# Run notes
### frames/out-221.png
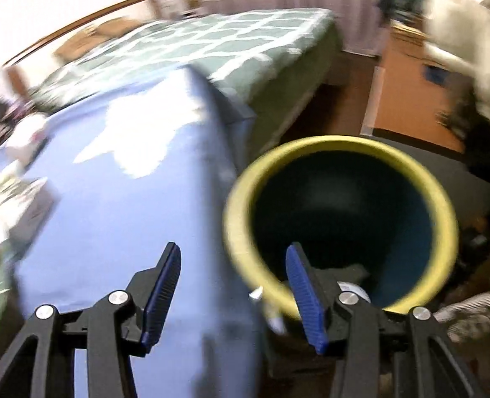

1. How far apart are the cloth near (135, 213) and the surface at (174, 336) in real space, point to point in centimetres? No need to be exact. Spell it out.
Twelve centimetres
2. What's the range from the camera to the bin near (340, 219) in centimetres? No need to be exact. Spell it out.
Thirty-six centimetres
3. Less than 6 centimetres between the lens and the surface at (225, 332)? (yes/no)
No
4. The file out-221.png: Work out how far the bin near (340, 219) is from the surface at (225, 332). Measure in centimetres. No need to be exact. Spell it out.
Twenty-seven centimetres
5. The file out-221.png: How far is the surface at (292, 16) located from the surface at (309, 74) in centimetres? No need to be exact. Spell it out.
Sixty-two centimetres
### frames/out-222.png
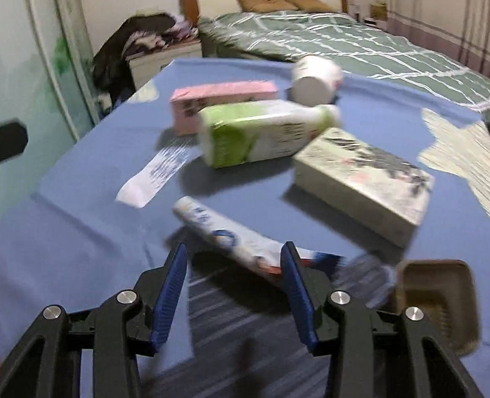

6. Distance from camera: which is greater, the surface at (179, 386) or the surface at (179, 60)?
The surface at (179, 60)
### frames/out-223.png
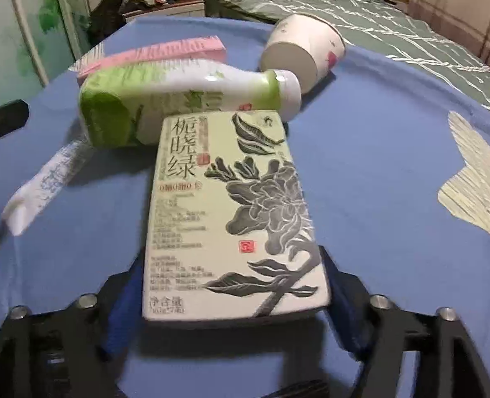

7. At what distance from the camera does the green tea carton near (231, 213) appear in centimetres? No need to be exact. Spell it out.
Eleven centimetres
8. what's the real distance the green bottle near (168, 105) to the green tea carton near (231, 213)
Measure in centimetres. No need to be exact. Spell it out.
Eight centimetres
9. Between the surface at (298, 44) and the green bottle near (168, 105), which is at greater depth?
The surface at (298, 44)
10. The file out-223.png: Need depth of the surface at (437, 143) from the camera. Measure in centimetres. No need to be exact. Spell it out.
Nineteen centimetres
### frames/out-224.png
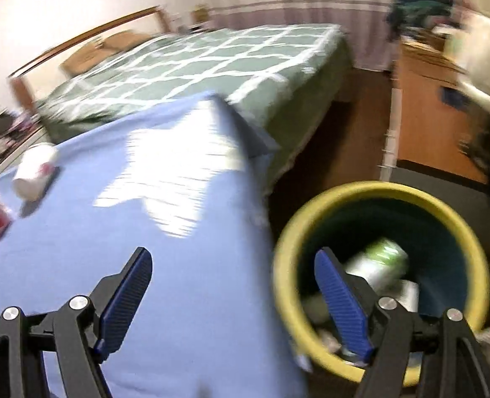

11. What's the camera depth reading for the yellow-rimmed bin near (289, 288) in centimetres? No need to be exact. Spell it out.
Twenty centimetres
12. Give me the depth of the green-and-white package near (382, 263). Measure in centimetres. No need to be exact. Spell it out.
Twenty-nine centimetres
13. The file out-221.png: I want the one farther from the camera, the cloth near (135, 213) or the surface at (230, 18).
The surface at (230, 18)
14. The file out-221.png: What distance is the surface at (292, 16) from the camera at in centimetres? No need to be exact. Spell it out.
One hundred forty-eight centimetres
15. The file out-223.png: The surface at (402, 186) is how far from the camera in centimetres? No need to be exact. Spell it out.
Sixteen centimetres
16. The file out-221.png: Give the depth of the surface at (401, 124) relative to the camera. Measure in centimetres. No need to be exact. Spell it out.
Fifty-one centimetres
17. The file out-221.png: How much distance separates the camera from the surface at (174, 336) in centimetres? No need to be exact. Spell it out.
Fourteen centimetres
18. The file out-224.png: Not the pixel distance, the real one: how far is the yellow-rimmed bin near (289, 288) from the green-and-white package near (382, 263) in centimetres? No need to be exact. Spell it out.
Sixteen centimetres
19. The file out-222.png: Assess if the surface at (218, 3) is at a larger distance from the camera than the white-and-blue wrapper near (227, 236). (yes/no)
Yes
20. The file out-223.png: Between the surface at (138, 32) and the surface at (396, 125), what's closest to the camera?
The surface at (396, 125)
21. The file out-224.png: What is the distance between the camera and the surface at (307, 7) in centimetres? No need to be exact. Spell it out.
Two hundred sixteen centimetres
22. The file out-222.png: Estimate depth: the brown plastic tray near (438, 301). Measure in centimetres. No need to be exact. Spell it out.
Fourteen centimetres
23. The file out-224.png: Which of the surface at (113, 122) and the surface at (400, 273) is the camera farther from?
The surface at (113, 122)
